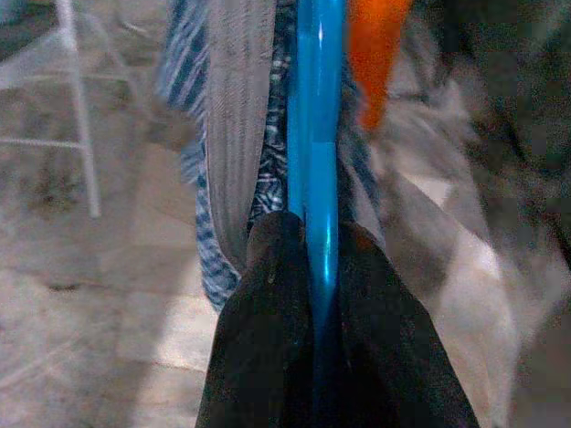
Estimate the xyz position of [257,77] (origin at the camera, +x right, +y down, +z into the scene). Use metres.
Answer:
(-0.008, -0.038, 0.103)

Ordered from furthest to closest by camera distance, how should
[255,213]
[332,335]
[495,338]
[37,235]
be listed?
[37,235], [495,338], [255,213], [332,335]

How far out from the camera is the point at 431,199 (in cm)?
101.3

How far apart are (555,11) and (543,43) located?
76mm

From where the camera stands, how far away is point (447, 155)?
1.123 meters

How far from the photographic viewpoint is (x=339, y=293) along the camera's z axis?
0.069 m

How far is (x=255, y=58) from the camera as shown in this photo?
0.332 feet

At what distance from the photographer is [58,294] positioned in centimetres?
85.4

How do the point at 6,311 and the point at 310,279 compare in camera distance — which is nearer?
the point at 310,279

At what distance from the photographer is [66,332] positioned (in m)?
0.803

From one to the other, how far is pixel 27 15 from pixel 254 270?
1.114 meters

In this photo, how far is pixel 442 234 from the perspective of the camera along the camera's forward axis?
937 millimetres

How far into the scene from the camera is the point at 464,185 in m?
1.042

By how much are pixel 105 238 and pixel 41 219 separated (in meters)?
0.204

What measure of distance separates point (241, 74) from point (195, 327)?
2.543ft

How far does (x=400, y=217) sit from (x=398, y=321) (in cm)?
95.2

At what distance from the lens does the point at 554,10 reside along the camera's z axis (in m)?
0.868

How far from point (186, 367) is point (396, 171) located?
76.0 centimetres

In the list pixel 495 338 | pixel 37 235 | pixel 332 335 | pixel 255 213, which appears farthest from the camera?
pixel 37 235

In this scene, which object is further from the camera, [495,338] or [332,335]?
[495,338]

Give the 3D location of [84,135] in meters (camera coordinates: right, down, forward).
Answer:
(-0.480, -0.188, 0.880)

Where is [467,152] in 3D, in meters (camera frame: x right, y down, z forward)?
(0.557, -0.187, 1.129)

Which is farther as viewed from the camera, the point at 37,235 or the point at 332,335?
the point at 37,235
